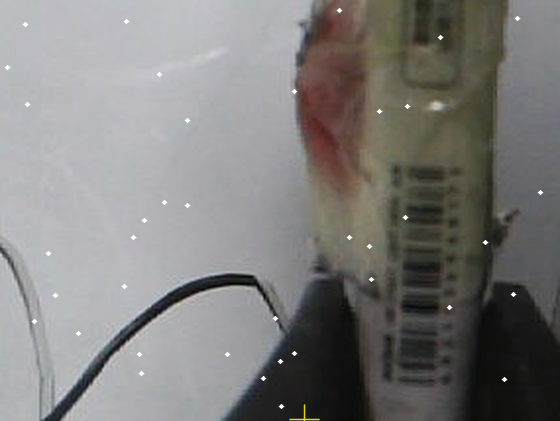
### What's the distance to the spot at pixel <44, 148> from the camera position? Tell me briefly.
Somewhere near 20.5 centimetres.

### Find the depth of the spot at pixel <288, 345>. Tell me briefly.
Approximately 9.8 centimetres.

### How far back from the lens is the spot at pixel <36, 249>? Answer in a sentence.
I'd estimate 19.6 centimetres.

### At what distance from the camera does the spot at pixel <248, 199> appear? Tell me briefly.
About 20.5 centimetres.

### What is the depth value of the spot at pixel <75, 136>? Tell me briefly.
Roughly 20.7 centimetres.

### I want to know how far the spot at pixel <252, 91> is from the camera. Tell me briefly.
Somewhere near 21.6 centimetres.

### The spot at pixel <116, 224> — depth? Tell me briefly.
Approximately 20.0 centimetres.

